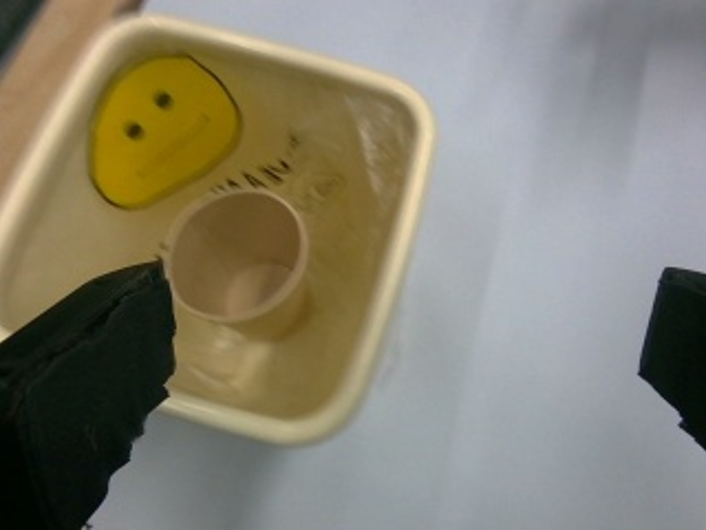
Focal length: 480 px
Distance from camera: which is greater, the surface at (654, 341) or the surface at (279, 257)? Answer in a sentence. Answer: The farther one is the surface at (279, 257).
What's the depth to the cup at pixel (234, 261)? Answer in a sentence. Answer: The camera is 31.0 centimeters from the cup at pixel (234, 261).
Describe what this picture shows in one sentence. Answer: A beige cup sits inside a cream-coloured plastic tub with a yellow face on it, seen between two dark gripper fingers above a pale surface.
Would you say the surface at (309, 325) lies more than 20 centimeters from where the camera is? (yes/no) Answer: yes
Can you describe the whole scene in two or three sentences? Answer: A cream tub with rounded corners rests on a pale, bluish-white surface, and a beige cup stands inside it. A yellow rounded shape with two dark eyes and a straight mouth is in one corner of the tub, near some dark lettering. Two dark gripper fingers come in from the left and right edges, and something brown is visible in the top left corner.
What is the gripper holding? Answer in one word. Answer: Nothing
